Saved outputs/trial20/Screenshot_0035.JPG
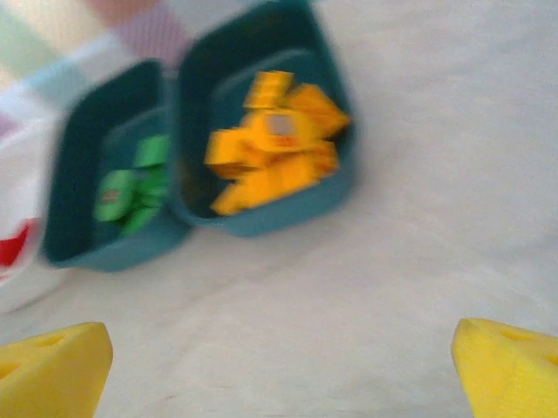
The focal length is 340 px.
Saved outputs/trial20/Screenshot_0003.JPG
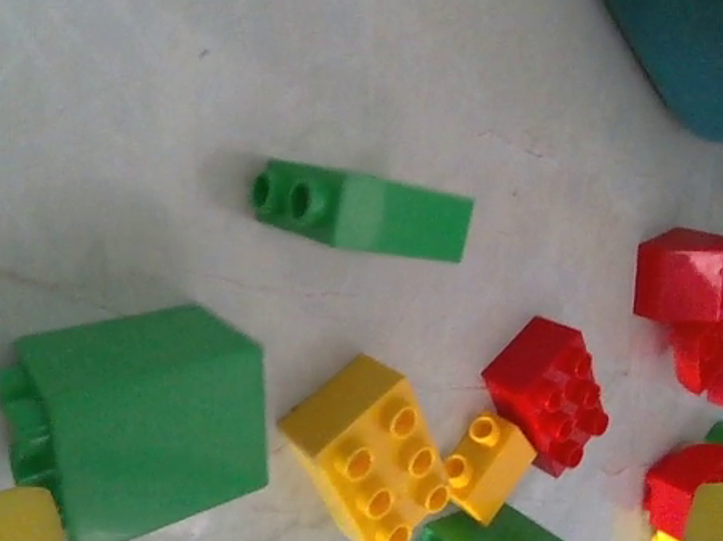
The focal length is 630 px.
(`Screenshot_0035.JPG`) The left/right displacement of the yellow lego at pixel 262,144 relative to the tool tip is 1.3 centimeters to the left.
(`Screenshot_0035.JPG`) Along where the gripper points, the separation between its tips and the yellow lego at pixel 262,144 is 21.3 centimeters.
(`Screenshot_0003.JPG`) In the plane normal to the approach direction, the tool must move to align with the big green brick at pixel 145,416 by 3.9 centimeters to the left and 0.4 centimeters up.
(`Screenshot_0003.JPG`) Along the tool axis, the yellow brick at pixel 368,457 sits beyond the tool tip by 5.4 centimeters.
